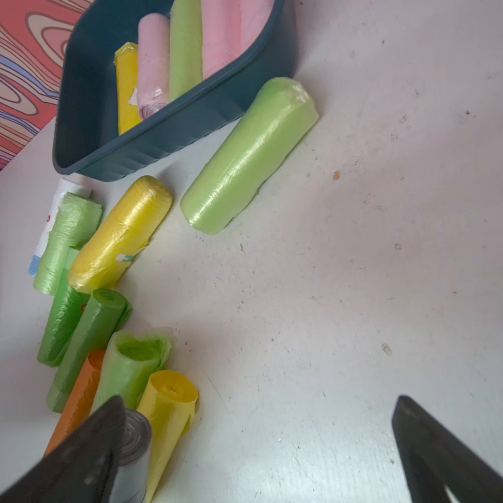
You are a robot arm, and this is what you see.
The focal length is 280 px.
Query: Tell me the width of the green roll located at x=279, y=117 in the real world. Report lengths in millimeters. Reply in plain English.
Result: The span of the green roll located at x=279, y=117 from edge to edge is 52 mm.
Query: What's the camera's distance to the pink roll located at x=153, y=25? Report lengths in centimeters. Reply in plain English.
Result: The camera is separated from the pink roll located at x=153, y=25 by 35.5 cm.
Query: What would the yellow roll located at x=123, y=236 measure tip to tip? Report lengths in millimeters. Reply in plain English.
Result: A ruler laid along the yellow roll located at x=123, y=236 would read about 163 mm.
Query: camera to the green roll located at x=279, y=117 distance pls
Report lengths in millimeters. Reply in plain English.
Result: The camera is separated from the green roll located at x=279, y=117 by 243 mm.
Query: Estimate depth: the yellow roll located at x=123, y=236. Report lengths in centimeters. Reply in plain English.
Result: The yellow roll located at x=123, y=236 is at a depth of 33.2 cm.
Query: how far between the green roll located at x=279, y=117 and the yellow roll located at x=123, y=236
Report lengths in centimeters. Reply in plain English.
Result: The real-world distance between the green roll located at x=279, y=117 and the yellow roll located at x=123, y=236 is approximately 21.8 cm.
